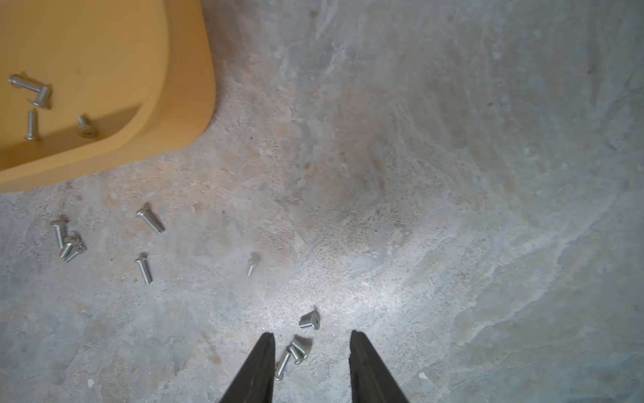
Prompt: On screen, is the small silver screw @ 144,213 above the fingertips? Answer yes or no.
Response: yes

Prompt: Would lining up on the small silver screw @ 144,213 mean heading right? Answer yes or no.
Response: no

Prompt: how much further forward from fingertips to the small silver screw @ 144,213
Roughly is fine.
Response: 10cm

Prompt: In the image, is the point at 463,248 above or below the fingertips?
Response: above

